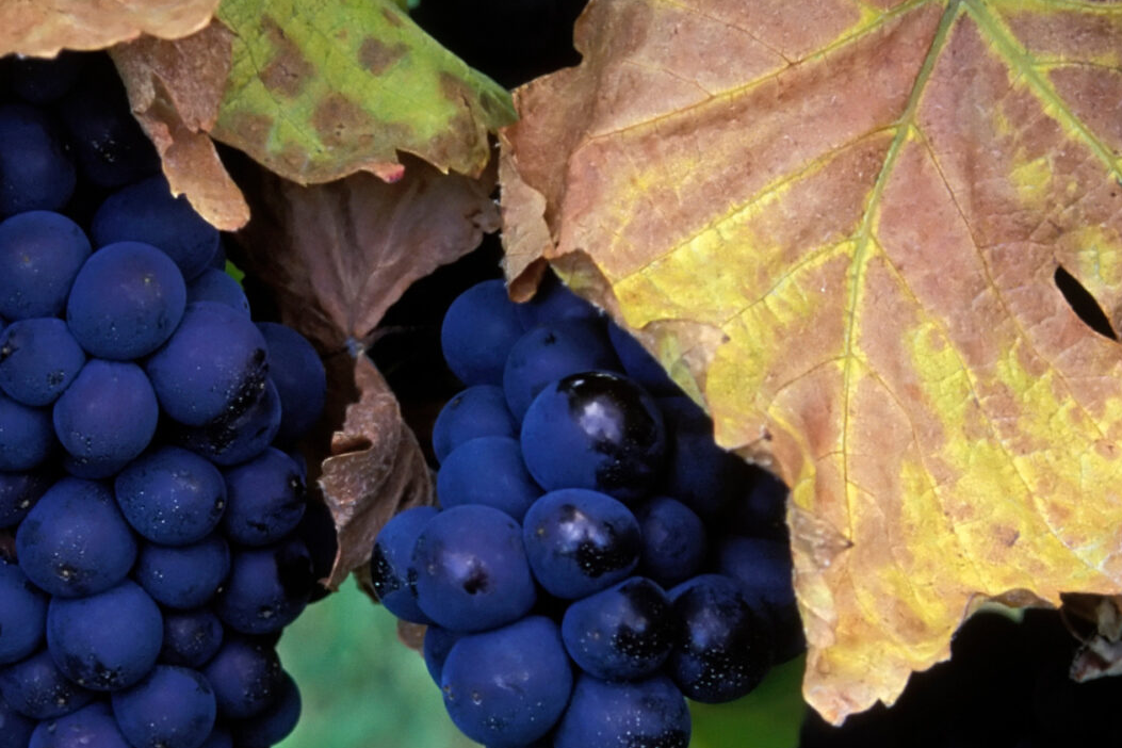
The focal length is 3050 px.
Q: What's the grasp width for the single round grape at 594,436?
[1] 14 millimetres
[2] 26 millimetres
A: [1] 14 millimetres
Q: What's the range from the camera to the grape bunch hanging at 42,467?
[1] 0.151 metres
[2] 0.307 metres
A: [2] 0.307 metres
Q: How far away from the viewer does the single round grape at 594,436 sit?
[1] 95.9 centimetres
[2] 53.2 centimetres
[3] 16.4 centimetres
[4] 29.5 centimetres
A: [4] 29.5 centimetres
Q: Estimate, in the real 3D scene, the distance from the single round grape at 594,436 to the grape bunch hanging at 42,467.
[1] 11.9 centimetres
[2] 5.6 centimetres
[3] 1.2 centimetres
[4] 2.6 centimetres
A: [2] 5.6 centimetres
